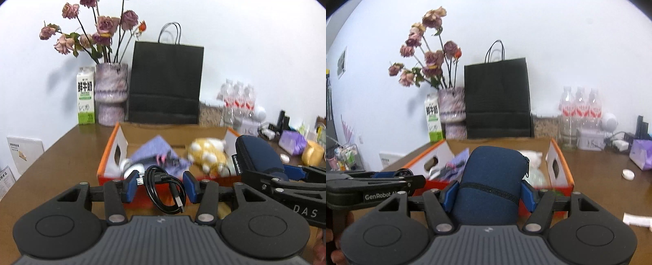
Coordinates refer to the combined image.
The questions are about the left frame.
- Camera-to-orange box @ (108, 155) range in inches? Roughly is fine.
- 10 inches
- Which has the lower depth value, point (79, 56) or point (75, 39)?
- Point (75, 39)
- How far would I have to move to get from the orange box @ (108, 155) to point (79, 56) in a straight line in inches? Roughly is fine.
- 23 inches
